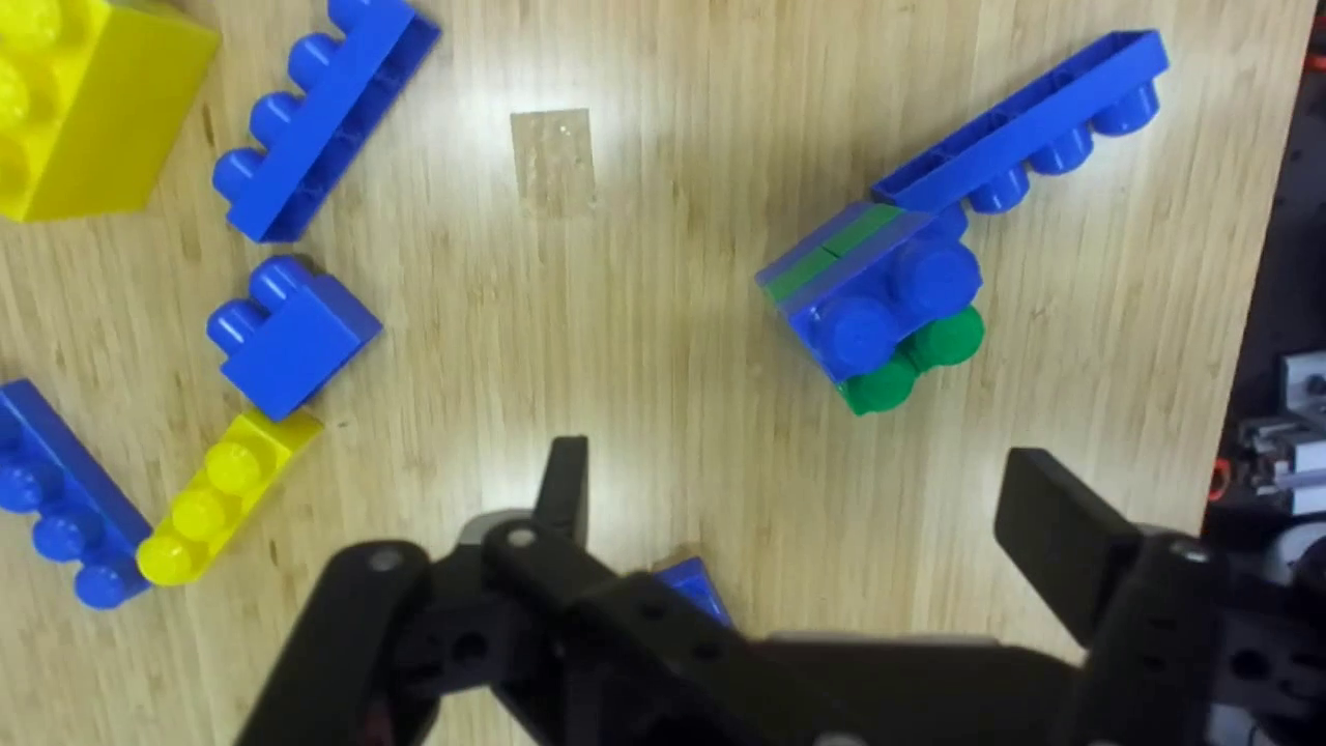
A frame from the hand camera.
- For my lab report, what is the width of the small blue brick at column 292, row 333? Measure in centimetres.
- Looks like 6.9cm.
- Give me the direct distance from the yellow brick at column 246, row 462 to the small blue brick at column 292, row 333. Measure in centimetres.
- Roughly 6.4cm in a straight line.
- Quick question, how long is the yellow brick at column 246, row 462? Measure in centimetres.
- About 9.7cm.
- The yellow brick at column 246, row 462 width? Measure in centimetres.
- 3.0cm or so.
